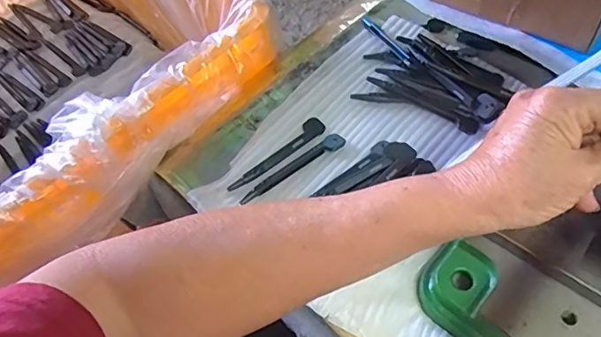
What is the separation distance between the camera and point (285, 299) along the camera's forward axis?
0.28 meters

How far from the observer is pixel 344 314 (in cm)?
33.5

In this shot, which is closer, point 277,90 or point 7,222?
point 7,222

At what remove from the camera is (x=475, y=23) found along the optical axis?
474 millimetres

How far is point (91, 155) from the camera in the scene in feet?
1.30

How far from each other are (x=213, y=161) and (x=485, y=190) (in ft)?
0.74

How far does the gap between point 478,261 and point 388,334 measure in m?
0.07

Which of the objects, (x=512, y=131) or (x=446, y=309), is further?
(x=446, y=309)

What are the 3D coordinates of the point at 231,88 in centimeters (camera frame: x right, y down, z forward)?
(-6.3, -7.3, 47.3)

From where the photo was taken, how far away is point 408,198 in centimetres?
27.2

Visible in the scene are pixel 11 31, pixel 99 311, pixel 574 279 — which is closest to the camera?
pixel 99 311

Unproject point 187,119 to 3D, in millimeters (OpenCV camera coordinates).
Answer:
(-98, -43, 455)

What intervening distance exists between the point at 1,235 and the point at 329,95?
277 millimetres

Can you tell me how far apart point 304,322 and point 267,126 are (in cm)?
16.3

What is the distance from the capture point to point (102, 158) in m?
0.40

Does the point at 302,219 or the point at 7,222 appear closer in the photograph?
the point at 302,219

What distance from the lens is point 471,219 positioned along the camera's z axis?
26.8cm

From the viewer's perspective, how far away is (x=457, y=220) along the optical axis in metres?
0.27

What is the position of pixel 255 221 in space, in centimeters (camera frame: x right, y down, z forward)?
(-2.4, 2.8, 27.7)

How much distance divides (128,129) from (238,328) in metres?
0.21

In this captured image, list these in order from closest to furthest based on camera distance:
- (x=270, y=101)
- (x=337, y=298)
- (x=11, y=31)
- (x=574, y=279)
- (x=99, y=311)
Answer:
(x=99, y=311), (x=574, y=279), (x=337, y=298), (x=270, y=101), (x=11, y=31)

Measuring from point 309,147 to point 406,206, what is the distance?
166 millimetres

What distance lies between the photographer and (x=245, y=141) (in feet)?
1.42
